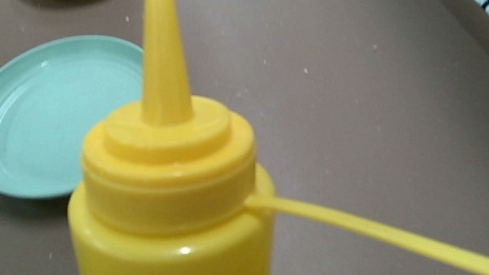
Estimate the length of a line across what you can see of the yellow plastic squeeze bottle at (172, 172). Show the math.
Real size: about 4.0 cm
Edge pixels: (83, 172), (264, 172)
Size in pixels = 264 - 83 = 181 px
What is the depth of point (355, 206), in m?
0.340
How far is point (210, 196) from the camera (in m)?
0.083
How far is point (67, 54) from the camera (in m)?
0.458
